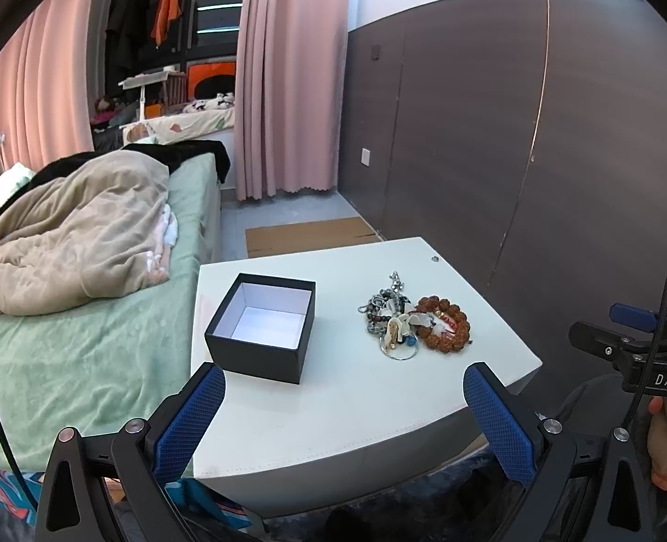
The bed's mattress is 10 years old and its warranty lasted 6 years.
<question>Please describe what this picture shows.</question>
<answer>Two gripper jaws with blue pads reach toward a white table holding an open box and a pile of beaded jewelry, with a bed and pink curtains in a bedroom behind.</answer>
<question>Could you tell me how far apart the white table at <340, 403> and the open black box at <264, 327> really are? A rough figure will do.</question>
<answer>15cm.</answer>
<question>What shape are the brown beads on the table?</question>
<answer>Round</answer>
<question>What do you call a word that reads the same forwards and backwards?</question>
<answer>A palindrome</answer>
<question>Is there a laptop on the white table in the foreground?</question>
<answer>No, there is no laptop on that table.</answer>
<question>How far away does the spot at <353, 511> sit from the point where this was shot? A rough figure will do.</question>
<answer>47cm.</answer>
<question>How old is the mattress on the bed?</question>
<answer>10 years</answer>
